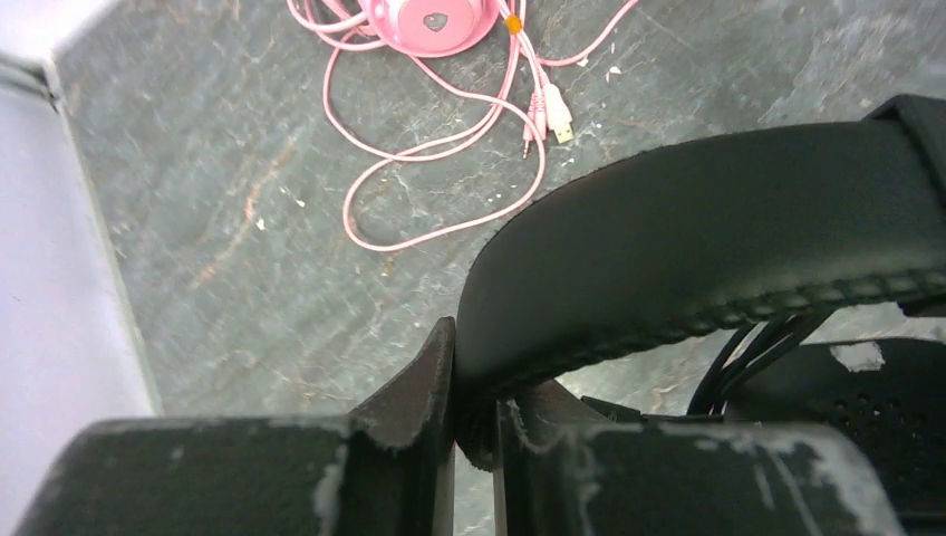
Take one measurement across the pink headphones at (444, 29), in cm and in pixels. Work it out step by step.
Physical span ≈ 8.5 cm
Opposite edges: (374, 29), (490, 29)
Span in the image = 490 - 374 = 116 px
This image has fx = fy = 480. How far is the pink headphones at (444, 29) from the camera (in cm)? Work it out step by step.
Depth = focal length * physical span / span in the image = 480 * 8.5 / 116 = 35.2 cm
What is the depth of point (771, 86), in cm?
32.0
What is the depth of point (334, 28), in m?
0.374
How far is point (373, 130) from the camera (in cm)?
41.4
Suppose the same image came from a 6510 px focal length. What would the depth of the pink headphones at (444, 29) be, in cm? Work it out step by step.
Depth = focal length * physical span / span in the image = 6510 * 8.5 / 116 = 477.0 cm
